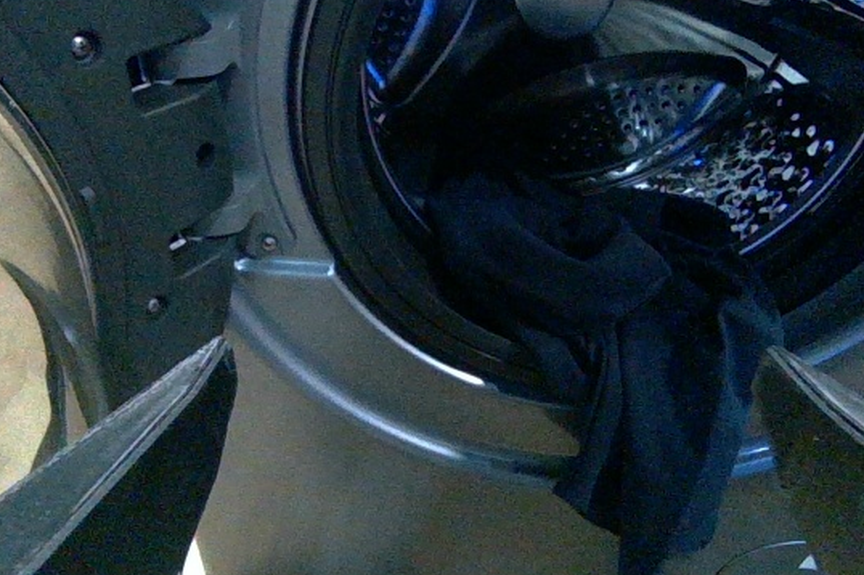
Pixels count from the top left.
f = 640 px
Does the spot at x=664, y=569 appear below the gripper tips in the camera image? Yes
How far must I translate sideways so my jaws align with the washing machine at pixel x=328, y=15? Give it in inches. Left 2.2 in
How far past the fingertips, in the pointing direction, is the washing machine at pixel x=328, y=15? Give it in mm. Roughly 222 mm
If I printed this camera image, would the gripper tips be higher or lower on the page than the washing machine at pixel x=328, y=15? Lower
